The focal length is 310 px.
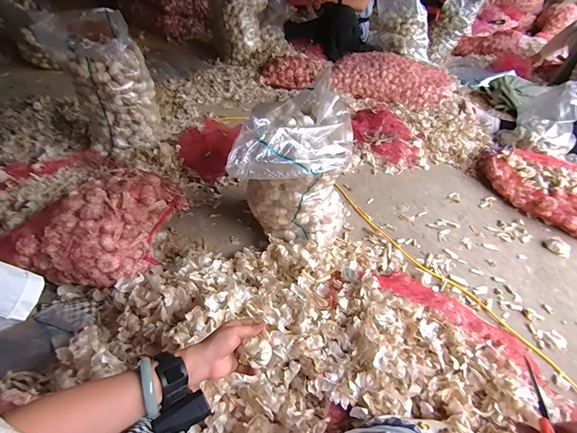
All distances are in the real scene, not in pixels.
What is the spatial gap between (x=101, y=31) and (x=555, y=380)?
1.839 m

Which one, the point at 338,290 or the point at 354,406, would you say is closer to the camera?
the point at 354,406

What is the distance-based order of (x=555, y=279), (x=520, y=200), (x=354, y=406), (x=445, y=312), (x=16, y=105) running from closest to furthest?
1. (x=354, y=406)
2. (x=445, y=312)
3. (x=555, y=279)
4. (x=520, y=200)
5. (x=16, y=105)

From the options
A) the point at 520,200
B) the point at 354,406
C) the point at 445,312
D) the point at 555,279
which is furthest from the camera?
the point at 520,200

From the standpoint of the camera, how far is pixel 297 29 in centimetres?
219.5

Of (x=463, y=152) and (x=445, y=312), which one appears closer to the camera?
(x=445, y=312)

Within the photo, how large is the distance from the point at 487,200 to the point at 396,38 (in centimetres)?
130.7

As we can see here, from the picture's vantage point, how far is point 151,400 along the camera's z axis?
392mm

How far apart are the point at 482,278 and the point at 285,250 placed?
66.8cm

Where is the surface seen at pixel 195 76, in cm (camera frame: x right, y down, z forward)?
(-57.9, -87.0, 190.3)

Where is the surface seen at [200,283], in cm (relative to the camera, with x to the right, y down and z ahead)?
(-24.4, 18.4, 84.6)

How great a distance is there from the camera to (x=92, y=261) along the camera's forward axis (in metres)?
0.797

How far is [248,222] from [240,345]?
0.664 metres

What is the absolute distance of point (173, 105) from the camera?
166.9 cm

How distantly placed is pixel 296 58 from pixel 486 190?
1.341m

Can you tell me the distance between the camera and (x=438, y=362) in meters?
0.758

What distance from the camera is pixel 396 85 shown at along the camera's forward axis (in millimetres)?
1800

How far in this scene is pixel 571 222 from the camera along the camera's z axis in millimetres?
1152

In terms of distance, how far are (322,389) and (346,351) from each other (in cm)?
11.3

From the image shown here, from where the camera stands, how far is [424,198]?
1.317 m

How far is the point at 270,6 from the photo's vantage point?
216.1 cm

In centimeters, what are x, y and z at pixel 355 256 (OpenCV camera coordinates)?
(22.4, 13.3, 101.8)

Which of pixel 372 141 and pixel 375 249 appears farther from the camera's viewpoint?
pixel 372 141
